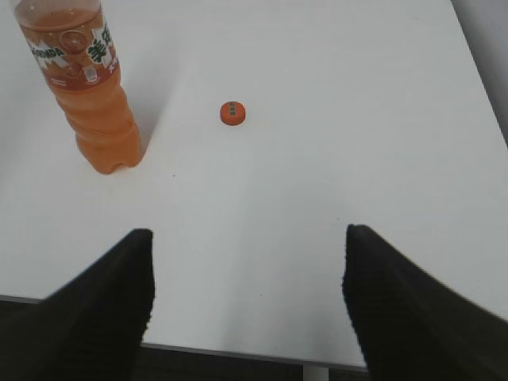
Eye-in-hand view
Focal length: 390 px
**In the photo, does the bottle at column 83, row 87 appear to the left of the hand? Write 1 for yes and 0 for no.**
1

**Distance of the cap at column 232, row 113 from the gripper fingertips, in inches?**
13.6 inches

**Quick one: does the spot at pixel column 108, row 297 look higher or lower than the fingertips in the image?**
lower

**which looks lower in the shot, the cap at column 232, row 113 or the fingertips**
the fingertips

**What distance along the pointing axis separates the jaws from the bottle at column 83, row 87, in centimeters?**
22.8 centimeters

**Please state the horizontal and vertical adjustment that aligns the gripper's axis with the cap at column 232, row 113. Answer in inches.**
0.6 inches left; 1.8 inches down

